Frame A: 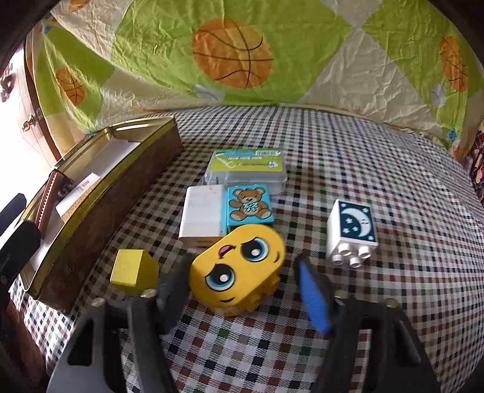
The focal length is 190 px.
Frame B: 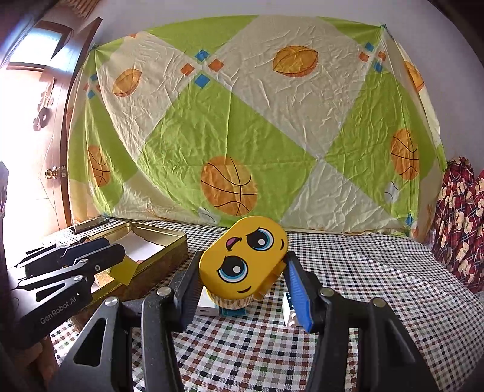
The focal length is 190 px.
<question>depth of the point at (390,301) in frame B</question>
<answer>19.9 centimetres</answer>
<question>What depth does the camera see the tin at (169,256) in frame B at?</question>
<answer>30.2 centimetres</answer>
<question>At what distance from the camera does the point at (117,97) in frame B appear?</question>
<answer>45.3 centimetres</answer>
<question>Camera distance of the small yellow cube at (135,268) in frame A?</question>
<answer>10.3 centimetres</answer>
